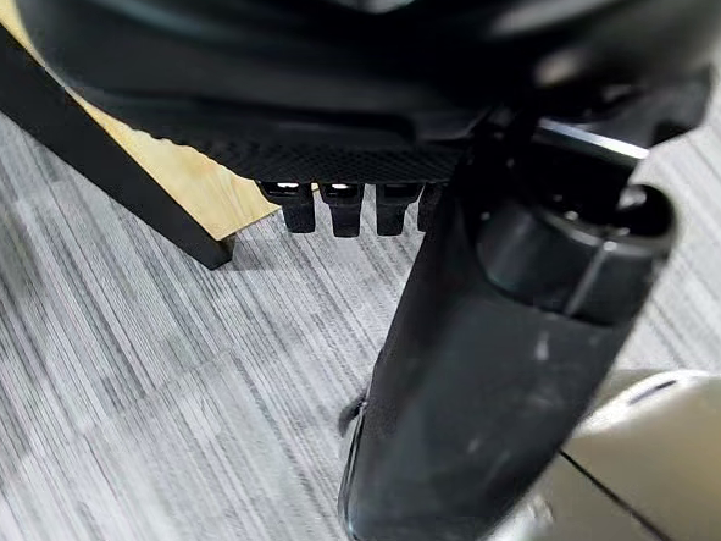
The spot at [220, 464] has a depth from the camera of 23in.
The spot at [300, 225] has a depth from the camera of 7in.
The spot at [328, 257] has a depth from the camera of 25in.
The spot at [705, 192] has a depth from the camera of 27in.
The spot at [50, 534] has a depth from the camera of 22in.
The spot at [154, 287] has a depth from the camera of 25in.
